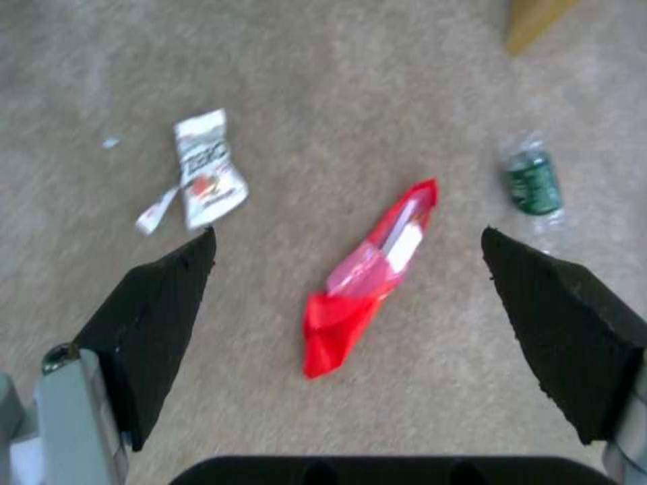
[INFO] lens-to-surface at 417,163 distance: 0.39 m.
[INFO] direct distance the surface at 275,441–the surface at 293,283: 0.11 m.
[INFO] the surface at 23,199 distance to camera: 0.29 m.
